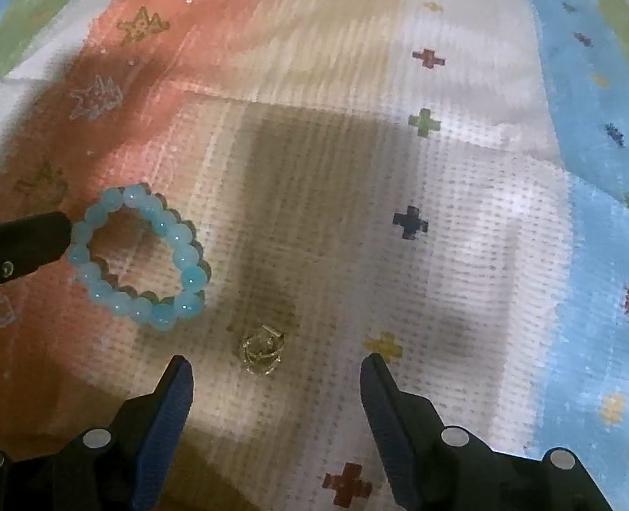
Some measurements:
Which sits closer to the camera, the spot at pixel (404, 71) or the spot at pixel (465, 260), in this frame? the spot at pixel (465, 260)
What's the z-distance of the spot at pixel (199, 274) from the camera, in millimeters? 155 mm
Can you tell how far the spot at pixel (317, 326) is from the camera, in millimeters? 150 mm
